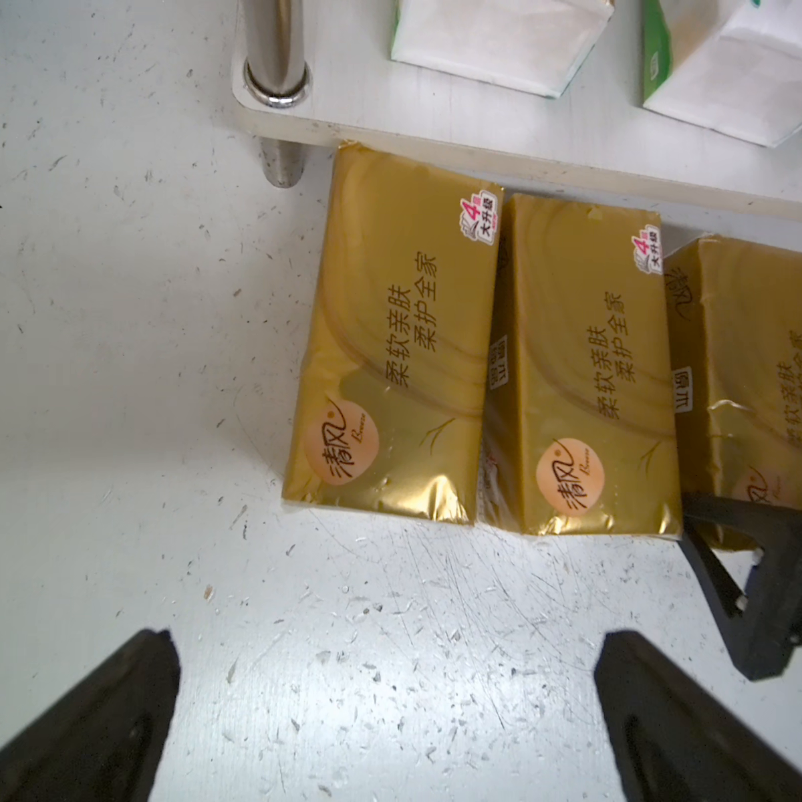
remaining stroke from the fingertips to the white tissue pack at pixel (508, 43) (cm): 19
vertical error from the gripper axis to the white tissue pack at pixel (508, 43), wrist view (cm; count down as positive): -13
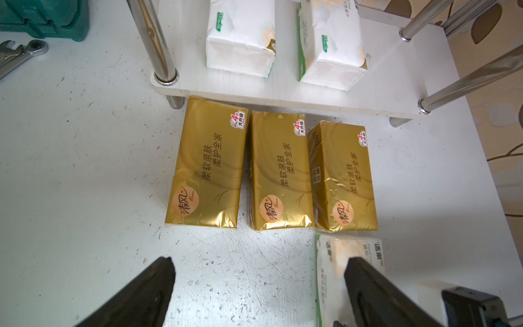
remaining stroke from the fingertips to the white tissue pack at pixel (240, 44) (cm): 20
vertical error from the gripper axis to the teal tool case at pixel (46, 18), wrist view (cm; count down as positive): -14
